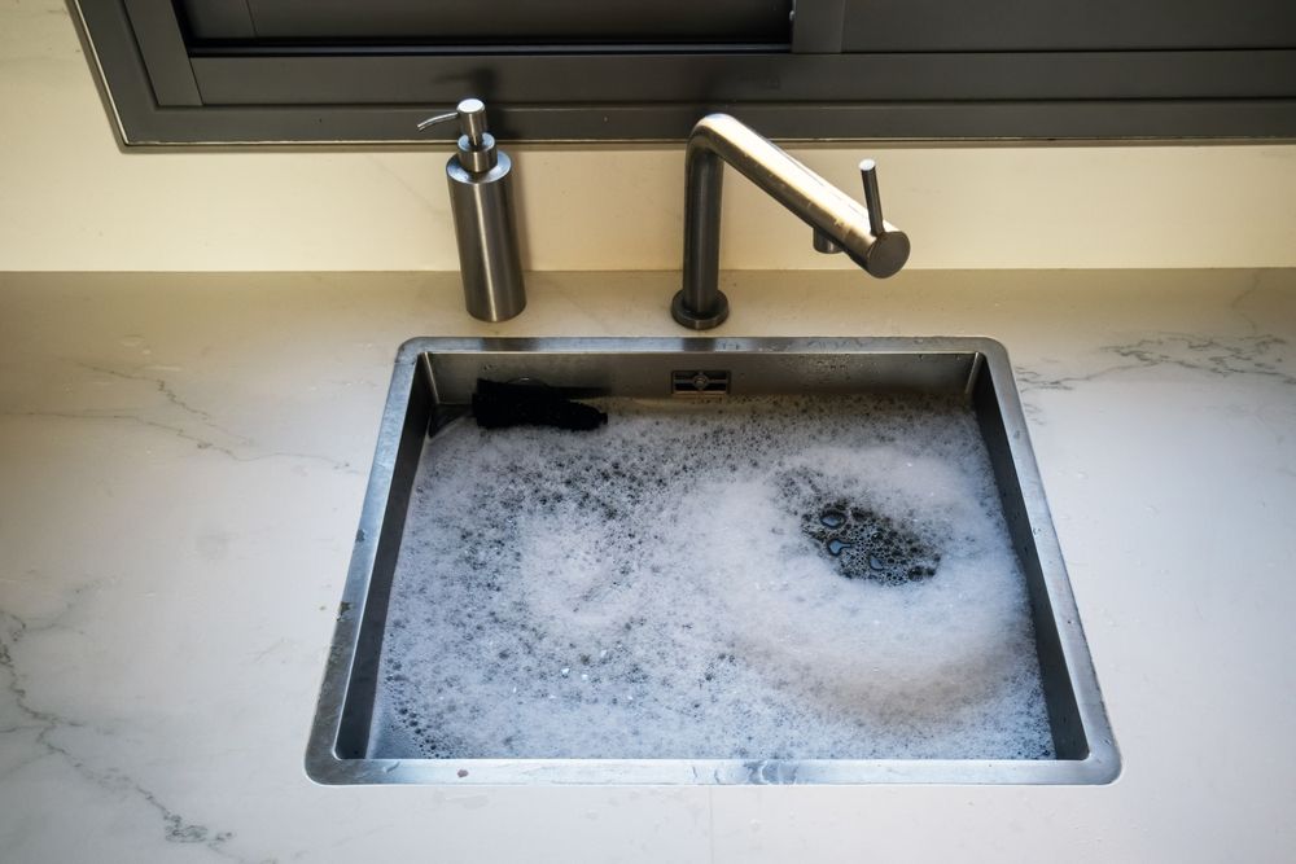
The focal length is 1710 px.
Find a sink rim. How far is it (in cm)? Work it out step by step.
Location: (713, 771)
Endpoints: (344, 596), (1069, 583)
Apparent size = √((1069 - 344)² + (596 - 583)²) = 725 px
Real size ≈ 47.7 cm
Distance from the camera = focal length · real size / apparent size = 1710 · 47.7 / 725 = 112.5 cm
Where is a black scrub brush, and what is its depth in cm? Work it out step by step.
Location: (530, 407)
Endpoints: (473, 399), (607, 417)
Apparent size = √((607 - 473)² + (417 - 399)²) = 135 px
Real size ≈ 10.9 cm
Distance from the camera = focal length · real size / apparent size = 1710 · 10.9 / 135 = 138.1 cm
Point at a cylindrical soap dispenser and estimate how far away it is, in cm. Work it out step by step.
Location: (484, 215)
Endpoints: (465, 99), (499, 319)
Apparent size = √((499 - 465)² + (319 - 99)²) = 223 px
Real size ≈ 17.4 cm
Distance from the camera = focal length · real size / apparent size = 1710 · 17.4 / 223 = 133.4 cm
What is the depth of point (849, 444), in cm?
136.9
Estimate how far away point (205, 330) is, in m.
1.397
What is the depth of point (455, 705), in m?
1.196
